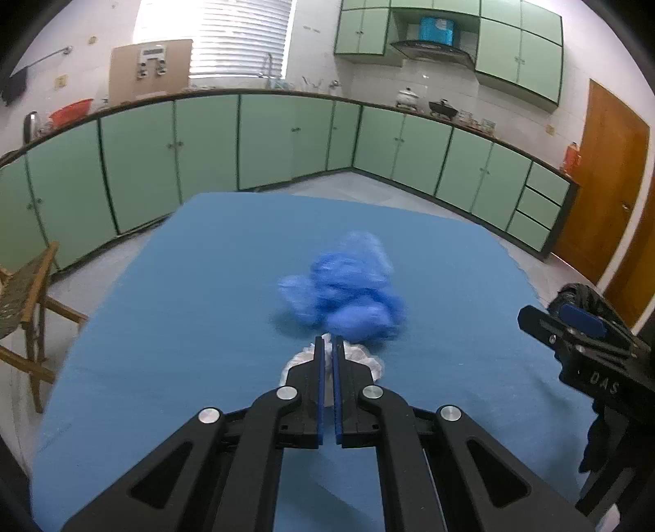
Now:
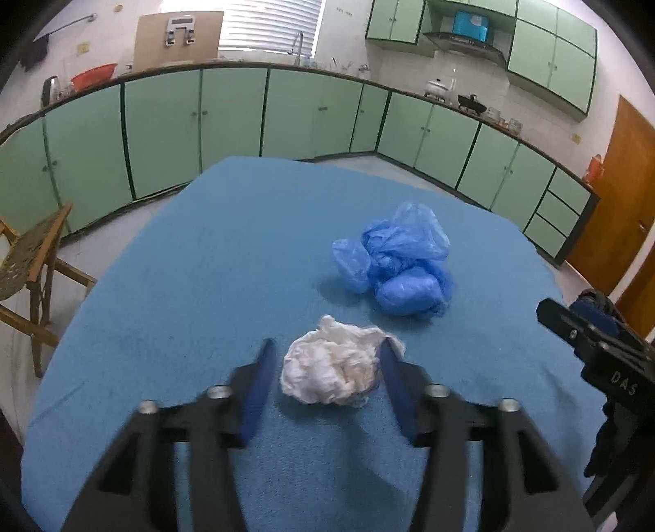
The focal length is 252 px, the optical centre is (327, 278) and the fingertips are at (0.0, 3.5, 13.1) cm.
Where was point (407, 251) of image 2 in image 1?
[350, 282]
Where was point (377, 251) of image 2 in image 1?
[323, 285]
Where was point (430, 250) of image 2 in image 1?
[372, 279]
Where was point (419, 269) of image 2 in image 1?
[366, 297]
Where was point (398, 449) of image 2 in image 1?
[352, 468]
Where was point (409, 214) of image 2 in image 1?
[355, 245]
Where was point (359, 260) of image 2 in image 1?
[306, 294]
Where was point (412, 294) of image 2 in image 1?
[357, 323]
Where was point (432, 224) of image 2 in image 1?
[375, 253]
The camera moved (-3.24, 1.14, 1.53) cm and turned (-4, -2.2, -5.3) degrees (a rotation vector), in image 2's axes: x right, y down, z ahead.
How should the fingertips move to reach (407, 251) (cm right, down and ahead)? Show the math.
Same point in image 1: (350, 282)
Lens distortion: small
Without the rotation = (350, 282) rotated by (4, 2.2, 5.3) degrees = (360, 267)
Parallax in x = 360 - 407 = -47 px
Pixels from centre = 360 - 327 = 33 px
Depth = (focal length * move right - pixels from centre * move ahead) / parallax = (252 * (-3.24) - 33 * 1.53) / (-47) = (-816.48 - 50.49) / (-47) = -866.97 / (-47) = 18.4 cm
Right of the camera ~ 6.1 cm
Down from the camera ~ -2.0 cm
From the fingertips = (right, down, depth) - fingertips = (6.1, -2.0, 18.4) - (0.0, 3.5, 13.1) = (6.1, -5.5, 5.3) cm
Between the fingers? no
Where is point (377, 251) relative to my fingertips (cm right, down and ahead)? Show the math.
Same point in image 1: (323, 285)
Lens distortion: small
Without the rotation = (323, 285) rotated by (4, 2.2, 5.3) degrees = (333, 267)
Parallax in x = 333 - 377 = -44 px
Pixels from centre = 333 - 327 = 6 px
Depth = (focal length * move right - pixels from centre * move ahead) / parallax = (252 * (-3.24) - 6 * 1.53) / (-44) = (-816.48 - 9.18) / (-44) = -825.66 / (-44) = 18.8 cm
Right of the camera = (x - centre x) * depth / focal length = (377 - 327) * 18.8 / 252 = 3.7 cm
Down from the camera = (y - centre y) * depth / focal length = (251 - 278) * 18.8 / 252 = -2.0 cm
From the fingertips = (right, down, depth) - fingertips = (3.7, -2.0, 18.8) - (0.0, 3.5, 13.1) = (3.7, -5.5, 5.7) cm
Between the fingers? no
